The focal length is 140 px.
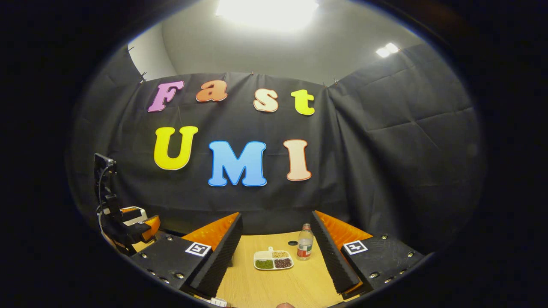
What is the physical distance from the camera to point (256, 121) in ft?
2.681

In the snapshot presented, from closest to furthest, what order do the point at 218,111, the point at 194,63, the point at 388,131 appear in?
the point at 388,131 → the point at 218,111 → the point at 194,63

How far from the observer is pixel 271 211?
71.3 cm

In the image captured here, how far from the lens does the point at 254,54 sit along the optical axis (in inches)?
51.38

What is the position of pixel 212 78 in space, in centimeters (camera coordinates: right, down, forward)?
(-48.1, -69.5, 82.7)

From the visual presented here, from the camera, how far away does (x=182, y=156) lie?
668mm

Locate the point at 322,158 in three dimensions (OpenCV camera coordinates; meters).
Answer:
(0.313, 0.013, 0.862)

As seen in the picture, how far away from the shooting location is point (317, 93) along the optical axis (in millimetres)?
1034

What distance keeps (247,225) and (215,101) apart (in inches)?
35.09

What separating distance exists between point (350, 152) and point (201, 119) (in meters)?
0.979

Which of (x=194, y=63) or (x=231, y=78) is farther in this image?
(x=194, y=63)

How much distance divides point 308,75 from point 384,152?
51.57 inches

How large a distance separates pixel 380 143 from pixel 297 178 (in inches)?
21.38

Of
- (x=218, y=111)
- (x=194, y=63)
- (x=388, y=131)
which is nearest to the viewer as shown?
(x=388, y=131)

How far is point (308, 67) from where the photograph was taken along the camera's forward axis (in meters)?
1.282

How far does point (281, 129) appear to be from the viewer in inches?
33.19

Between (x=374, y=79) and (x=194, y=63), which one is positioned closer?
(x=374, y=79)

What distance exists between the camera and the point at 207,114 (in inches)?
29.70

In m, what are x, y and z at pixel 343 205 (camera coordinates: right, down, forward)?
(0.459, 0.369, 0.791)

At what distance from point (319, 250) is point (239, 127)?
862 millimetres

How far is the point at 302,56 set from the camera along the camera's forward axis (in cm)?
119.6

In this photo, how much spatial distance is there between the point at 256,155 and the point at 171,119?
2.107 feet

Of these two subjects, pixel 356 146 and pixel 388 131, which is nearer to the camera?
pixel 388 131
